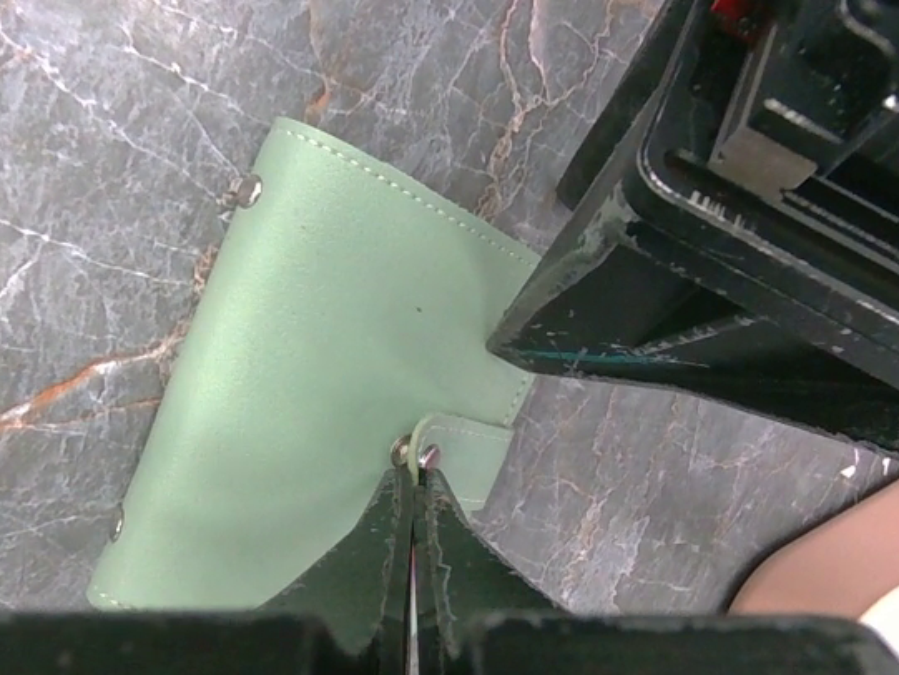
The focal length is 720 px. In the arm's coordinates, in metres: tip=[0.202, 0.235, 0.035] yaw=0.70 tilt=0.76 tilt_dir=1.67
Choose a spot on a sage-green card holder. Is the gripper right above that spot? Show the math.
Sage-green card holder: pixel (334, 361)
Spot straight below the gripper: (378, 455)
Offset right in the image ≈ -0.009 m
Offset up in the image ≈ 0.023 m
Image right, in the arm's axes = (cos(yaw), sin(yaw)) = (cos(0.70), sin(0.70)) = (0.765, 0.644)
Image up, in the arm's axes = (-sin(yaw), cos(yaw)) = (-0.644, 0.765)
Move = offset right × image right + offset up × image up = -0.009 × (0.765, 0.644) + 0.023 × (-0.644, 0.765) = (-0.022, 0.012) m
Goal = tip + move = (0.202, 0.235) + (-0.022, 0.012) = (0.180, 0.247) m
Distance to move = √((-0.022)² + 0.012²) = 0.025 m
Lined up (within 0.02 m)? 0.025 ≥ 0.02, so no
